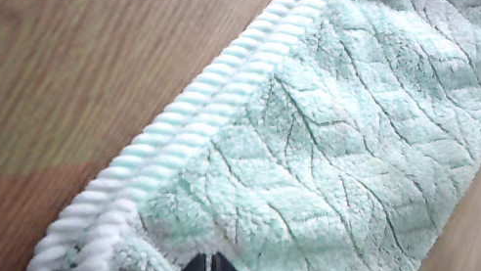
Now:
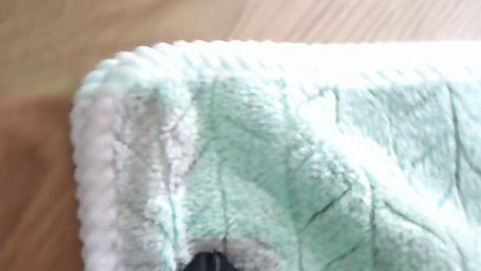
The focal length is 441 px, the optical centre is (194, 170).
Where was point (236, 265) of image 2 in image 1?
moved
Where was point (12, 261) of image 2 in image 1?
out of view
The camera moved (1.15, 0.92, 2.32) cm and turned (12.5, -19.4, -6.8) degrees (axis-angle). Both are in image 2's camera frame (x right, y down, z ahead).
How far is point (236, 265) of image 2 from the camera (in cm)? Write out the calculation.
Same point in image 1: it moved, so can't triangulate
Depth by eye: about 12.5 cm
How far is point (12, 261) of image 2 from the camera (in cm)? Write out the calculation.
Same point in image 1: out of view, so can't triangulate
Depth by eye: about 12.8 cm
